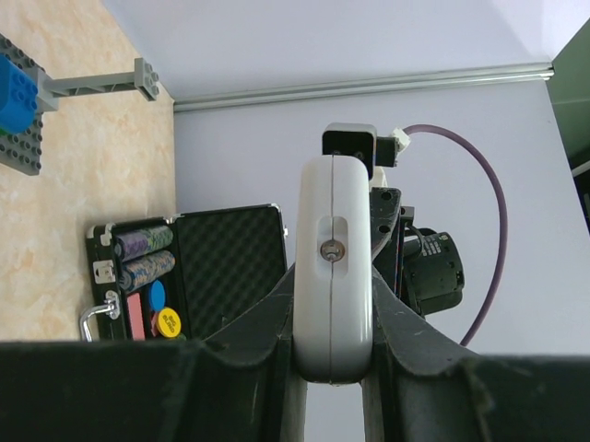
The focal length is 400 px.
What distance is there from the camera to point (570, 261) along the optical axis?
85.2cm

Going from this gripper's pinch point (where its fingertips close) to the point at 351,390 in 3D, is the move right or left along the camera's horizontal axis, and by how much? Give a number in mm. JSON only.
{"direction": "right", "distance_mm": 106}

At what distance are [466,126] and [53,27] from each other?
0.839 meters

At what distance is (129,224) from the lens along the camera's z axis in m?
0.586

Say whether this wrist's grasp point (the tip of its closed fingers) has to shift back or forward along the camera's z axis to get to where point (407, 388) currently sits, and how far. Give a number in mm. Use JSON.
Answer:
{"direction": "back", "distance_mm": 87}

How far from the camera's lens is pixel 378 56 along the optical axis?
88.5 centimetres

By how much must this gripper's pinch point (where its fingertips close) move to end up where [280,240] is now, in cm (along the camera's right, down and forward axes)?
(-4.1, 2.0, 65.5)

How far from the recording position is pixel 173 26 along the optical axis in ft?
2.461

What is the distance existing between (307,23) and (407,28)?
209mm

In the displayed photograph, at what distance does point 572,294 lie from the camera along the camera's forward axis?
83.6cm

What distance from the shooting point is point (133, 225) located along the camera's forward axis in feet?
1.965

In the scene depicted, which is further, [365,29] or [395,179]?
[395,179]

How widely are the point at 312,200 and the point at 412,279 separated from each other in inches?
10.61

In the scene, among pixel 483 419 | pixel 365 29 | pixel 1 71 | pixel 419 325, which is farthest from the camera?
pixel 365 29

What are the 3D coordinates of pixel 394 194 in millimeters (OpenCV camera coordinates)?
(71, -19, 281)

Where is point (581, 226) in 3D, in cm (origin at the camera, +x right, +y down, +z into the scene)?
(67.0, 1.2, 86.7)

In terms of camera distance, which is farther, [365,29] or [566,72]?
[566,72]

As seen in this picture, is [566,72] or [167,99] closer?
[167,99]

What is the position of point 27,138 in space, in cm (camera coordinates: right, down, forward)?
(-27.8, -8.6, 44.0)

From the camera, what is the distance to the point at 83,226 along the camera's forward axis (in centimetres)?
53.8

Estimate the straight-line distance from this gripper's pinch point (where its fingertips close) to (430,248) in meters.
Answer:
0.224

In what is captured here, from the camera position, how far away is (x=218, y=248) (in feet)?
2.543

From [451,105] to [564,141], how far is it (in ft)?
4.441

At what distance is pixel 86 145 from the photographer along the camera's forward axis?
0.567m

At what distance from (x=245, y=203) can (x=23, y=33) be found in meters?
0.540

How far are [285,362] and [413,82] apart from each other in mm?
998

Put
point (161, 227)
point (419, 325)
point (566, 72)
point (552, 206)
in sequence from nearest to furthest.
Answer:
1. point (419, 325)
2. point (161, 227)
3. point (552, 206)
4. point (566, 72)
